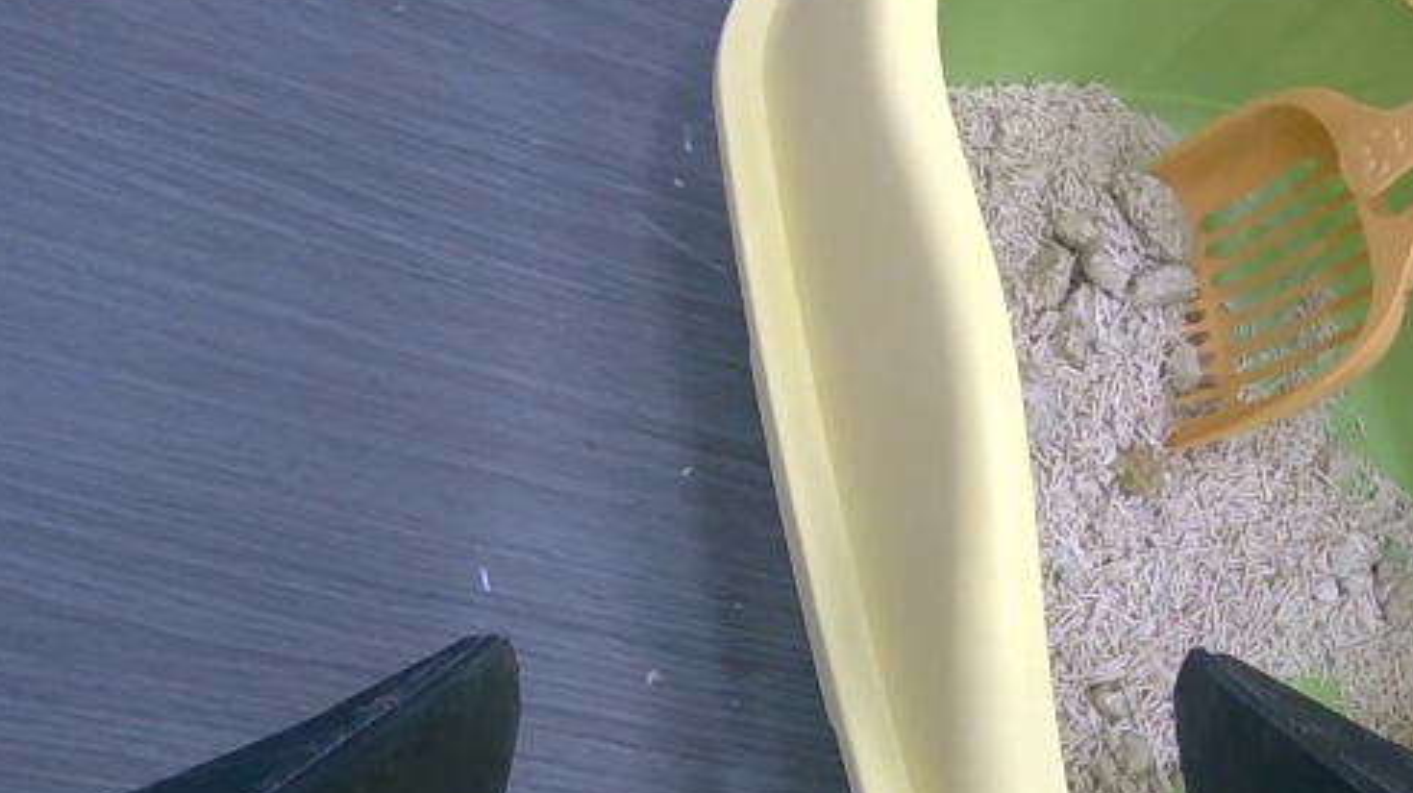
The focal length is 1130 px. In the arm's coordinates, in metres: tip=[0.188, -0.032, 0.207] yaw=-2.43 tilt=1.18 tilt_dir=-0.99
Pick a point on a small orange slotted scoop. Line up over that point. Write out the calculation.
Small orange slotted scoop: at (1325, 200)
Where the gripper would land: (646, 773)
Offset right in the picture ~ 0.182 m
Offset up in the picture ~ 0.170 m
Picture right, in the arm's axes = (cos(yaw), sin(yaw)) = (cos(-2.43), sin(-2.43)) = (-0.757, -0.653)
Picture up, in the arm's axes = (-sin(yaw), cos(yaw)) = (0.653, -0.757)
Move = offset right * picture right + offset up * picture up = 0.182 * (-0.757, -0.653) + 0.170 * (0.653, -0.757) = (-0.027, -0.248) m
New position = tip + move = (0.188, -0.032) + (-0.027, -0.248) = (0.161, -0.280) m
Distance to move = sqrt((-0.027)**2 + (-0.248)**2) = 0.249 m
Lined up to begin with (within 0.02 m)? 0.249 >= 0.02, so no
